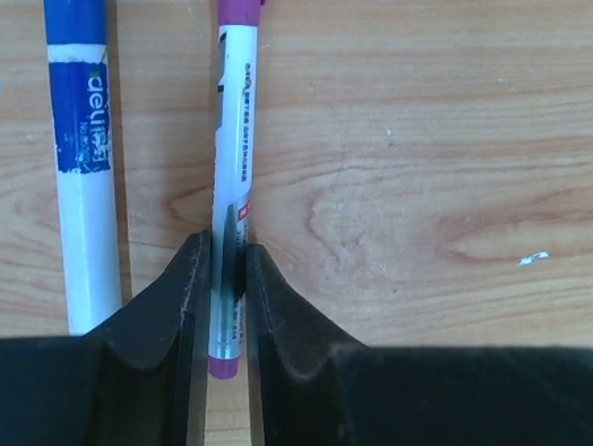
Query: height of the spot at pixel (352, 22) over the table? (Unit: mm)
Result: It's 0 millimeters up.
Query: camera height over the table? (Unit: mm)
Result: It's 145 millimeters up.
